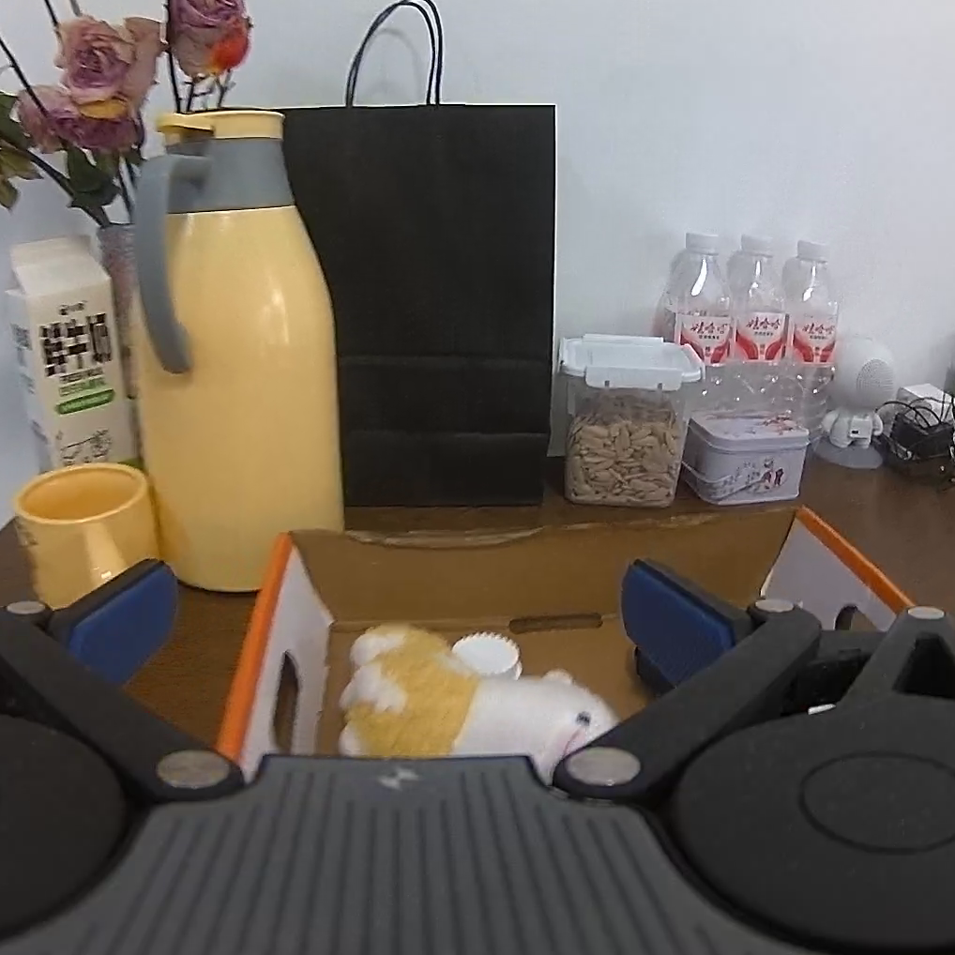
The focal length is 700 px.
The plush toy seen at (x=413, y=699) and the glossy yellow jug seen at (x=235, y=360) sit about 23.5 cm from each other.
